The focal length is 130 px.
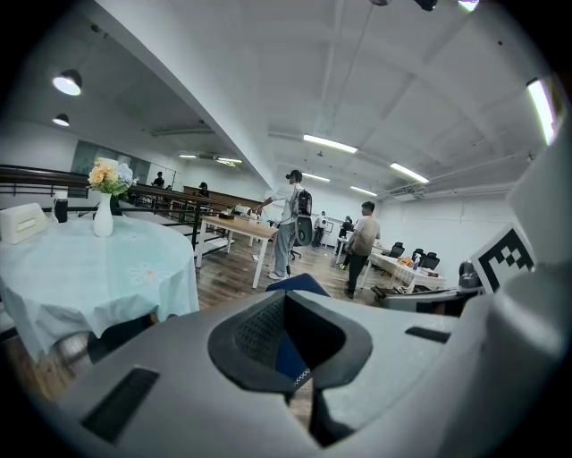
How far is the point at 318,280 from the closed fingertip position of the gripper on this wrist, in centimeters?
255.7

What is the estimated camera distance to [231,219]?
209.9 centimetres

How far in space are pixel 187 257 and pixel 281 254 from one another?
1.617 meters

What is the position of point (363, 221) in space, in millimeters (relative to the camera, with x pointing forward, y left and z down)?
(2108, -1339, -73)

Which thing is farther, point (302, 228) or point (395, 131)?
point (395, 131)

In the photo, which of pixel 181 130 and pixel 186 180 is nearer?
pixel 181 130

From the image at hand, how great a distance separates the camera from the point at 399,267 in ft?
5.123

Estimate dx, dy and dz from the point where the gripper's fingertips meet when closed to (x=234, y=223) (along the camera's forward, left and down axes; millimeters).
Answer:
(1752, 719, -90)

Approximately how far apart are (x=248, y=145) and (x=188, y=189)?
4.190 meters

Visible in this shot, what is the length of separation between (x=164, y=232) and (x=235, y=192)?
5.302 metres

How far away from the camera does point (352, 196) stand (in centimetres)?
567.1

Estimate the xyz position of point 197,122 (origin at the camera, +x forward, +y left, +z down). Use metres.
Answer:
(3.199, 2.760, -3.279)

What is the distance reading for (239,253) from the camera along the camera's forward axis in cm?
276.2

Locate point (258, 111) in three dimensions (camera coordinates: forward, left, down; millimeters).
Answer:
(2679, 625, -2782)

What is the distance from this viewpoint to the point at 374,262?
7.092ft

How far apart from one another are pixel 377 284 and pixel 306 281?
322.0 centimetres

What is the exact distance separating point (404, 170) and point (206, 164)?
7.211 meters

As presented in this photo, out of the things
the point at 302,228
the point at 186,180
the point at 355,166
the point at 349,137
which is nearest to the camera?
the point at 302,228

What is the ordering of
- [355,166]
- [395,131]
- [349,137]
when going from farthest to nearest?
[355,166] > [349,137] > [395,131]

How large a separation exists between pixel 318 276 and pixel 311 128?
3809 millimetres

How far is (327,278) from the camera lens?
8.439 feet

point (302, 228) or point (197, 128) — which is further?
point (197, 128)

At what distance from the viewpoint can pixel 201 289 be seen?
1306 millimetres

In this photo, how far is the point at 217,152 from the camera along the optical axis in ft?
17.038

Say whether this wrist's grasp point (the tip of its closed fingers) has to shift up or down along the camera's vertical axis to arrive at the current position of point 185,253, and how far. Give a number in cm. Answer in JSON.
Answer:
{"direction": "down", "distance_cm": 7.6}

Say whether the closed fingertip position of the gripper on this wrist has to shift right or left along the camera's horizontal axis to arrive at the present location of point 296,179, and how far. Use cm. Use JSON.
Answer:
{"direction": "right", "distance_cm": 18.4}

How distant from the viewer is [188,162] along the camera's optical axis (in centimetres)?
515.7
